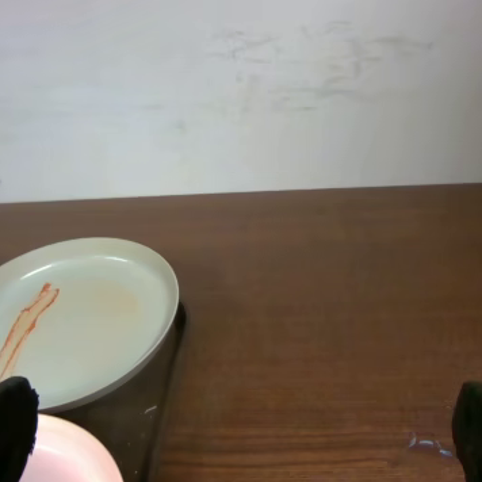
1. Depth reading at the pale pink plate seen at <71, 461>? No need to be exact.
25 cm
2. Does the pale pink plate seen at <71, 461> appear on the left or right relative to the tool tip?
left
